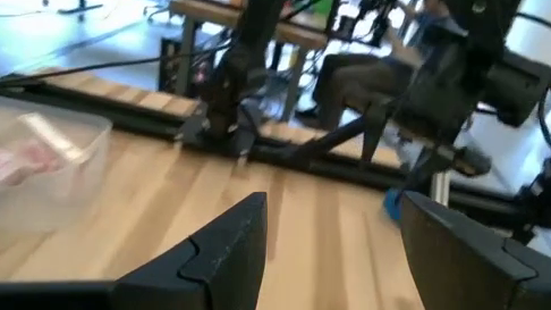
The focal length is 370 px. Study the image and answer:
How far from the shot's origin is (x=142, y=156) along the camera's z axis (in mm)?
583

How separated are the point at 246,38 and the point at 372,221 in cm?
33.5

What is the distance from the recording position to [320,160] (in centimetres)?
65.7

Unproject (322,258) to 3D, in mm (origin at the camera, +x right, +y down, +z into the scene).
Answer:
(60, 131, 467)

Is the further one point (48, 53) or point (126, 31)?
point (126, 31)

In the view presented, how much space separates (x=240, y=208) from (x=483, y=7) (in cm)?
39.2

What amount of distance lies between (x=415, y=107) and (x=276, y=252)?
0.241m

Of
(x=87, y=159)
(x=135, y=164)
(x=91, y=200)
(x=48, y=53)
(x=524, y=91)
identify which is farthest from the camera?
(x=48, y=53)

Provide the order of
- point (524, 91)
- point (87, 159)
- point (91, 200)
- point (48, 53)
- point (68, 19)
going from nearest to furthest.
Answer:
point (524, 91) → point (87, 159) → point (91, 200) → point (48, 53) → point (68, 19)

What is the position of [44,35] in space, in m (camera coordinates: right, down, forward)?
(-2.040, -1.059, 3.384)

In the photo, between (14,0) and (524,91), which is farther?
(14,0)

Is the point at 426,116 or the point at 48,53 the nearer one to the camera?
the point at 426,116

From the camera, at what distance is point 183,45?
1.903m

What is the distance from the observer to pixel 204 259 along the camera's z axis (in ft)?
0.221

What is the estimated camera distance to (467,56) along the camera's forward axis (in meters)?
0.397

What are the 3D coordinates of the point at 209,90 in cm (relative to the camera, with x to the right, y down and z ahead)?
(-10.4, -10.3, 59.0)

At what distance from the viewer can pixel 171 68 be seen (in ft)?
8.154

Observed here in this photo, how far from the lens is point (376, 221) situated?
557 millimetres

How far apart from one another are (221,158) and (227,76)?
0.460ft

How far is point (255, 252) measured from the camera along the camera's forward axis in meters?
0.088

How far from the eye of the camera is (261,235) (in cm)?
9.5

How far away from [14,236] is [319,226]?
0.354 meters

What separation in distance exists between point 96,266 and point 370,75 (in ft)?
6.198
